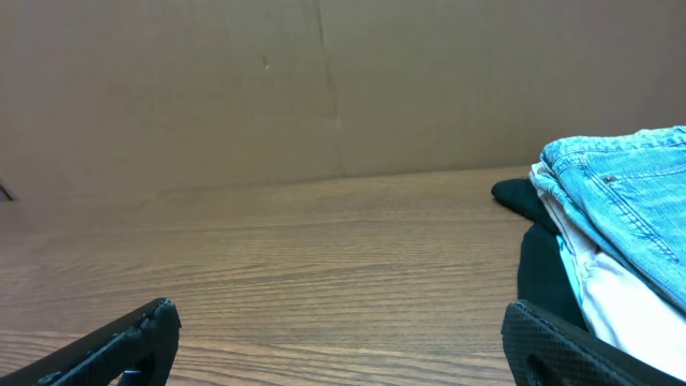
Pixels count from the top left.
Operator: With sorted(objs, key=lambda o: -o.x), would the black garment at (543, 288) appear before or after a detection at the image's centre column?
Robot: before
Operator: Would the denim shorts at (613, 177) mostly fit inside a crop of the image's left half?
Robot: no
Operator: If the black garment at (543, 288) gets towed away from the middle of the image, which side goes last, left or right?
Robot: left
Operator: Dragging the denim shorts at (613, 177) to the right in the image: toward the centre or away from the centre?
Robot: away from the centre
